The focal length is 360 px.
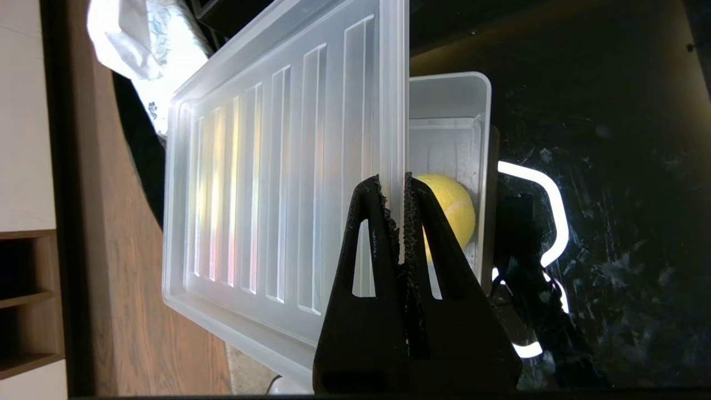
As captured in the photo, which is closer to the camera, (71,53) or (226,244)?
(226,244)

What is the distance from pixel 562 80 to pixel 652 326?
183 mm

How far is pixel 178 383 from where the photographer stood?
3.473ft

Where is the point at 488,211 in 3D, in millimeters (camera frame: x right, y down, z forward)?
(103, 8, 280)

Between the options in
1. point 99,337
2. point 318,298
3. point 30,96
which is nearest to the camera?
point 318,298

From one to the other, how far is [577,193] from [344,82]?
0.20m

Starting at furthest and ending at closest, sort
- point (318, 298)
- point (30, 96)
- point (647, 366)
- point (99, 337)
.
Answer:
1. point (99, 337)
2. point (30, 96)
3. point (647, 366)
4. point (318, 298)

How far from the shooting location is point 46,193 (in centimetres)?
106.6

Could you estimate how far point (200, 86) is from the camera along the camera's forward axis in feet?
0.89

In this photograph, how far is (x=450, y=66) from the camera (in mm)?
296

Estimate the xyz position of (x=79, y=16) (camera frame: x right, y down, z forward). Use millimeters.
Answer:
(-963, -642, 1234)

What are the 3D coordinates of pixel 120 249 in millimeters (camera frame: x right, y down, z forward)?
(-761, 154, 1151)

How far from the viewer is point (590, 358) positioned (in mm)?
256

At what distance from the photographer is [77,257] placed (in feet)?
4.06

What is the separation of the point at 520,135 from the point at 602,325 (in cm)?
15.0

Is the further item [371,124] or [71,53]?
[71,53]

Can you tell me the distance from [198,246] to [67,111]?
135.5 centimetres

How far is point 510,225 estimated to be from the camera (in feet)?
0.91

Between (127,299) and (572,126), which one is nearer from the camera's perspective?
(572,126)

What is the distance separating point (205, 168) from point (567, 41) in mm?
289

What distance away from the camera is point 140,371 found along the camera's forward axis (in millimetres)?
1128

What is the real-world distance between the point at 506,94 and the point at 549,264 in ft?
0.44

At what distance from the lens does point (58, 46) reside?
1249 mm
